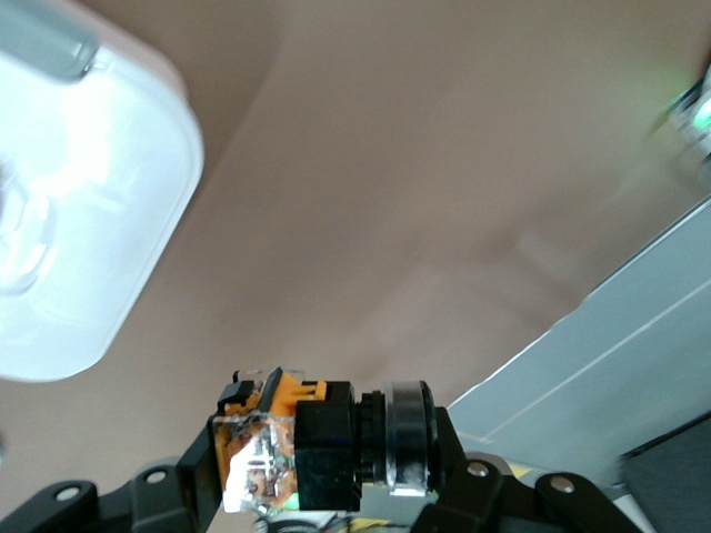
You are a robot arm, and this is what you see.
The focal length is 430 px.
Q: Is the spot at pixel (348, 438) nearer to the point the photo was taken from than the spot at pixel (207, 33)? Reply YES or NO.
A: YES
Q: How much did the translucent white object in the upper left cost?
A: The photo can't tell us its price.
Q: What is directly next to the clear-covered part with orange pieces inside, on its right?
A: A black block-shaped part is right next to it.
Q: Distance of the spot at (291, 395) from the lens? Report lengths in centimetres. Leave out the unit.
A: 13.4
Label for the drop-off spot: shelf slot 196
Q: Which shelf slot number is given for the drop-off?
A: Slot 196
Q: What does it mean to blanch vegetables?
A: Boil them briefly, then cool them in ice water.
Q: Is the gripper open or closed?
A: I can't tell whether it is open or closed from this view.
